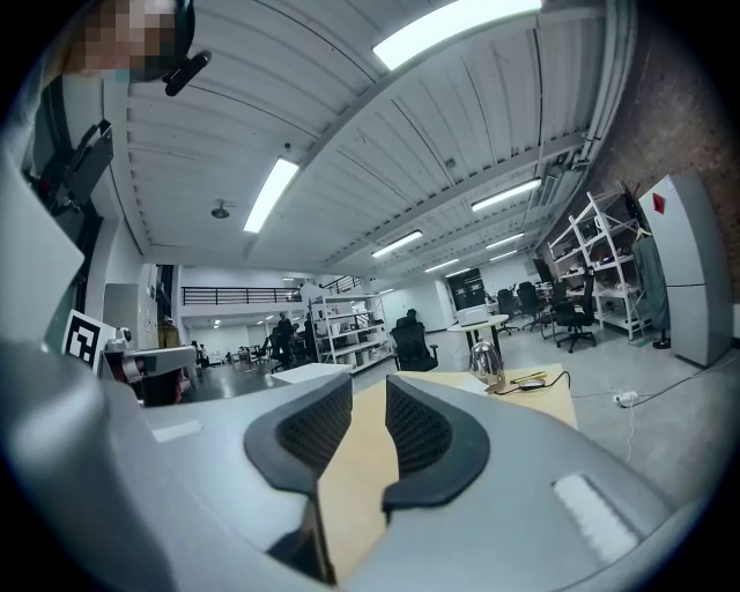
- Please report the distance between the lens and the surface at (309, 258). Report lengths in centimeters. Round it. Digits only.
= 395
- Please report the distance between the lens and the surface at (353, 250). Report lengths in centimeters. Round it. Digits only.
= 374
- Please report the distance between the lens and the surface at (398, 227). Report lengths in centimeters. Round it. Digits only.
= 300
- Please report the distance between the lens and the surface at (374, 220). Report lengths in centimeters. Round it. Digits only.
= 298
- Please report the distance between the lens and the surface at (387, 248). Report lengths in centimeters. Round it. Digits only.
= 343
